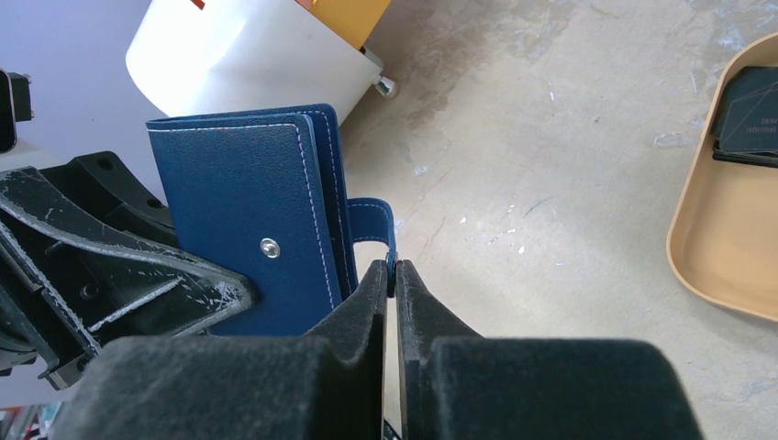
**If you want to line up with the tan oval tray @ (722,237), is it a left or a right move? Reply in plain English.**
Looks like right.

**Determine the left-right offset of the strap @ (371,219) from the fingertips. [centimeters] Reply in plain English.**
0.9 cm to the left.

**If the gripper moves 4 cm in the direction it points, is it still short of the strap @ (371,219), or not? (yes/no)**
no

